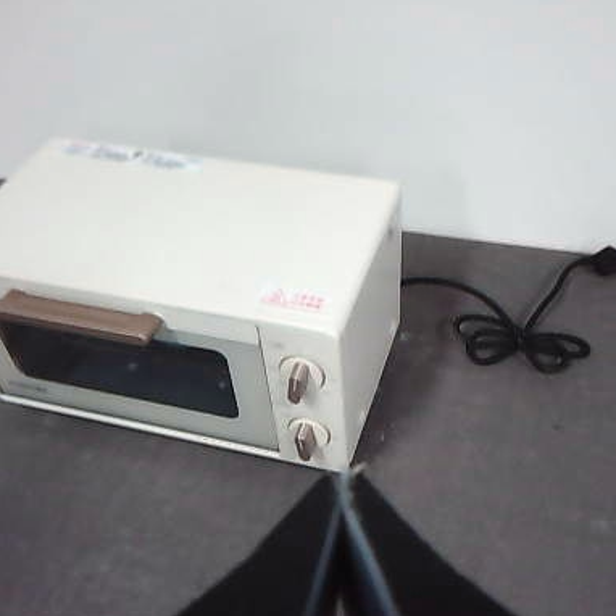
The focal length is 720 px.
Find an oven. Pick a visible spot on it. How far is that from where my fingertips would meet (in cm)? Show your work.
Where the fingertips would meet: at (344, 491), depth ≈ 13.4 cm
Oven: at (162, 295), depth ≈ 54.7 cm
Ahead = object depth − fingertip depth = 54.7 − 13.4 = 41.3 cm
Right of the fingertips ≈ -13.8 cm
Down from the fingertips ≈ -6.7 cm
Straight-line distance = √(ahead² + right² + down²) = √(41.3² + (-13.8)² + (-6.7)²) = 44.1 cm
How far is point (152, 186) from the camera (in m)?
0.649
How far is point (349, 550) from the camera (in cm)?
10.9
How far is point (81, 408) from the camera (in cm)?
69.3
